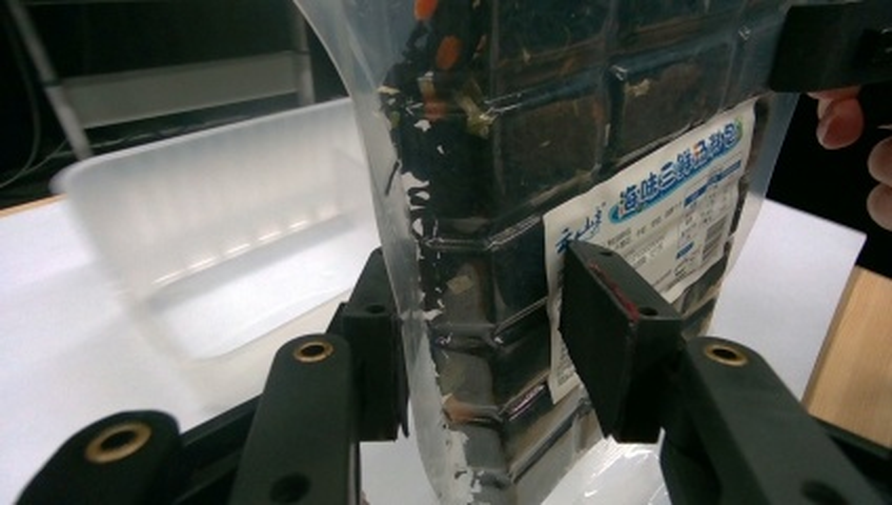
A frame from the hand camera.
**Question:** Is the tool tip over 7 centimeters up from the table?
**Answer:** Yes

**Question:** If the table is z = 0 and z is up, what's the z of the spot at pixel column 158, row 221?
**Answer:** Its height is 4.5 centimeters.

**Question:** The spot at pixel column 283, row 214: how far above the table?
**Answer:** It's 1.8 centimeters up.

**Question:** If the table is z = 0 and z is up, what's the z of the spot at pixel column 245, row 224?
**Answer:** It's 2.1 centimeters up.

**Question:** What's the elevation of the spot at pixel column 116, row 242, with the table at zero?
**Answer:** Its height is 4.3 centimeters.

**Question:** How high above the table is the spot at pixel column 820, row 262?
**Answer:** Its height is 0.0 centimeters.

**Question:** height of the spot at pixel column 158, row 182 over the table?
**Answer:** Its height is 6.8 centimeters.

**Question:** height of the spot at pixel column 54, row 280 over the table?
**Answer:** It's 0.0 centimeters up.

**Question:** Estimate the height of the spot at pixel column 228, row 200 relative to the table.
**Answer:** It's 4.3 centimeters up.

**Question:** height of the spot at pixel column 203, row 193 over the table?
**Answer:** It's 5.3 centimeters up.

